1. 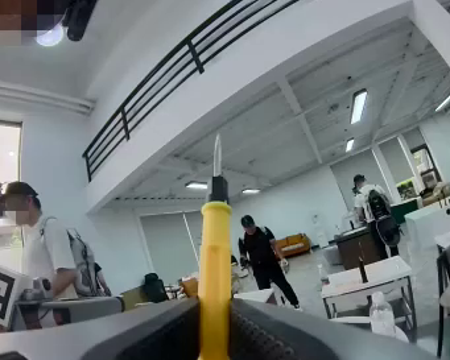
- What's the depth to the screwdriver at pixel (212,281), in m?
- 0.09 meters
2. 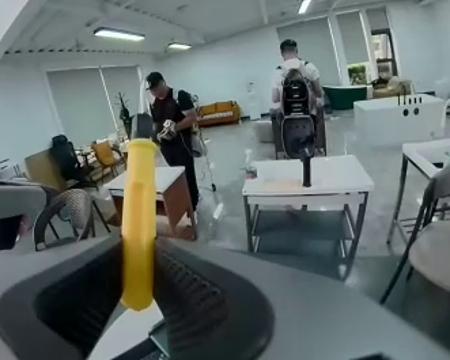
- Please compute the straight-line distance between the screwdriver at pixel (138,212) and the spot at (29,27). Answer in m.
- 3.49 meters
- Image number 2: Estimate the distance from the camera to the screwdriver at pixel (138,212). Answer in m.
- 0.09 meters
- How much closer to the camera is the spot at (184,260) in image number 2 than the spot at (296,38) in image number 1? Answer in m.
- 1.45 meters
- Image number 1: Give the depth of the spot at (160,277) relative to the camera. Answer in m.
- 4.17 meters
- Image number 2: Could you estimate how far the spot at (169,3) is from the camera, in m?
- 2.52 meters
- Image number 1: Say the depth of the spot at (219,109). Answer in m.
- 1.98 meters
